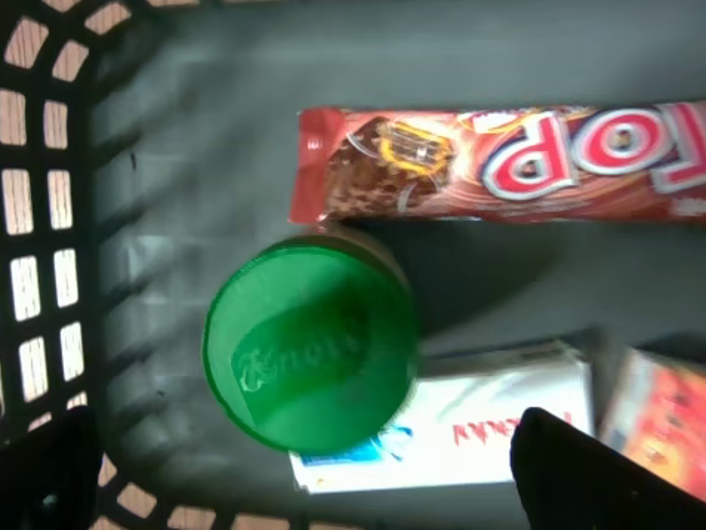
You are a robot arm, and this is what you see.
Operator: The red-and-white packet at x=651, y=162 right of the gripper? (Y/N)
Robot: Y
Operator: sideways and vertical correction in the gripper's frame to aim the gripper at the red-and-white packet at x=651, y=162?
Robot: 12.8 centimeters right and 2.9 centimeters up
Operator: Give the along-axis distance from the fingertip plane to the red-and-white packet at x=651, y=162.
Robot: about 10.2 centimeters
